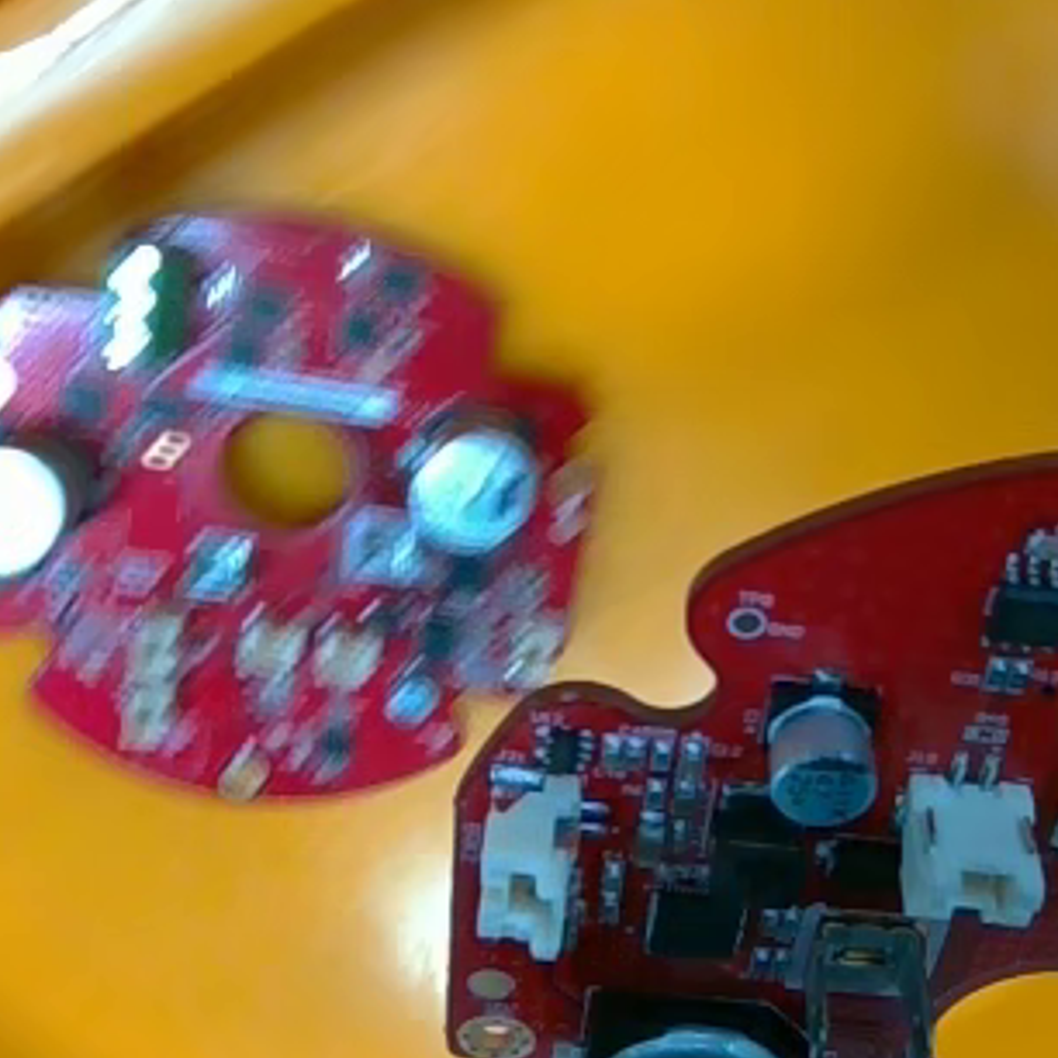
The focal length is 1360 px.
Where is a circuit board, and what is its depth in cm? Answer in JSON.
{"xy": [81, 471], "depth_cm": 19.1}
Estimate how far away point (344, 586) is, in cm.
20.6
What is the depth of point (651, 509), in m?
0.220
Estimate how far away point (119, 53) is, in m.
0.120
